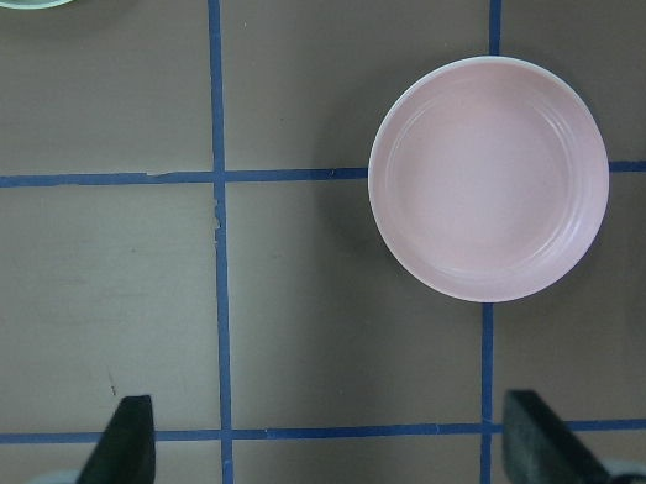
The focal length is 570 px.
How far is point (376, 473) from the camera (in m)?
0.54
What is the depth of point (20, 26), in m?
0.50
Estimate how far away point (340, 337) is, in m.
0.53
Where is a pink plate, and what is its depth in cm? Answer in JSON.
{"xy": [489, 175], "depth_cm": 50.7}
